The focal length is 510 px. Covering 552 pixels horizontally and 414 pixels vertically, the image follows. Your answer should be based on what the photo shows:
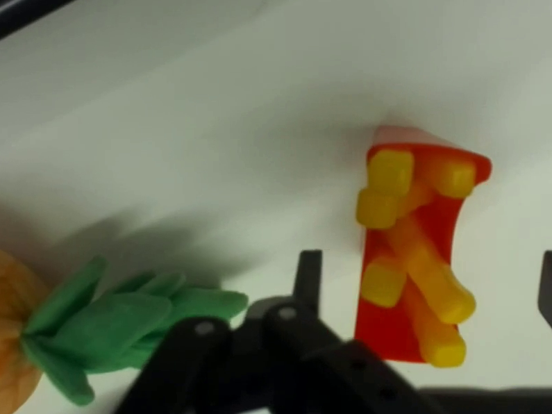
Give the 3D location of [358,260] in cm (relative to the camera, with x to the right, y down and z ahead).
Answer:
(3.8, 2.4, 23.1)

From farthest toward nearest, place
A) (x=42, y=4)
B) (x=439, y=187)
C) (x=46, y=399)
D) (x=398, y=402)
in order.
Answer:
(x=46, y=399) → (x=42, y=4) → (x=439, y=187) → (x=398, y=402)

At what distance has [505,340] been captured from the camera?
23.9 centimetres

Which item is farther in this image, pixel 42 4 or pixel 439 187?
pixel 42 4

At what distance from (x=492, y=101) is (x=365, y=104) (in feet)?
0.17

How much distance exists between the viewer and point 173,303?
0.20 m

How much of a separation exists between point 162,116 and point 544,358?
8.40 inches

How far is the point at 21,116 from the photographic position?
224mm

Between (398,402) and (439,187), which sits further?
(439,187)

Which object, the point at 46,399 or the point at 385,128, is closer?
the point at 385,128

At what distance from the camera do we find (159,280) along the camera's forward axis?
0.21 meters

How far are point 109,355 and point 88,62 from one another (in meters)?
0.12

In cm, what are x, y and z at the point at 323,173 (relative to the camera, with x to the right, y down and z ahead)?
(2.1, -1.5, 21.9)

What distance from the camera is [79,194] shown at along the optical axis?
0.23 m

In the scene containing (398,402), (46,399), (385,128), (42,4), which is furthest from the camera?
(46,399)

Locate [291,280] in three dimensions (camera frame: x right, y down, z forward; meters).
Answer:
(0.008, 0.035, 0.238)

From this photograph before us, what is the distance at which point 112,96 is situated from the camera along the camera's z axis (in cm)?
21.8

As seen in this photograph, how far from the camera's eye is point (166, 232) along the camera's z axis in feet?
0.77

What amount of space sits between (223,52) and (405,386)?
158 millimetres

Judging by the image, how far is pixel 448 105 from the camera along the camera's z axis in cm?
20.5

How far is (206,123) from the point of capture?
0.22 metres

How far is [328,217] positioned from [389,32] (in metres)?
0.08
